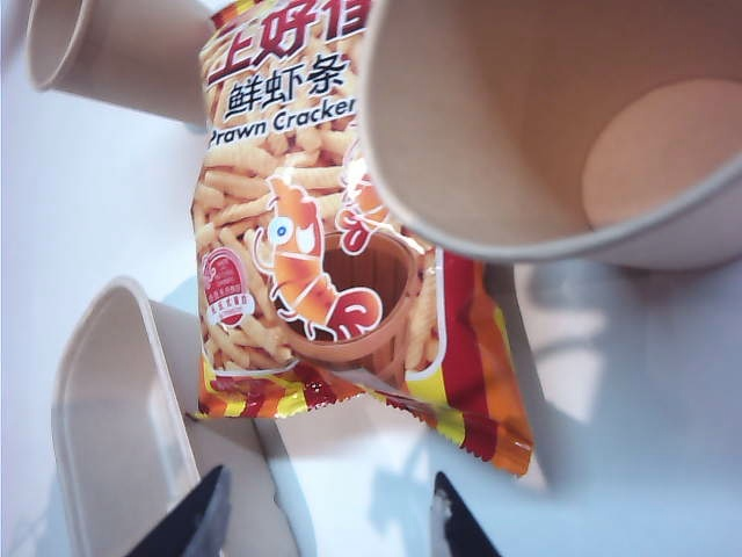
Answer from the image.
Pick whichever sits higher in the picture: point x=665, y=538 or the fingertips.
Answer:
the fingertips
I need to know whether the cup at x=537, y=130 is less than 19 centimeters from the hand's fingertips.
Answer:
yes
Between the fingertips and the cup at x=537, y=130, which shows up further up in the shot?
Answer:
the cup at x=537, y=130
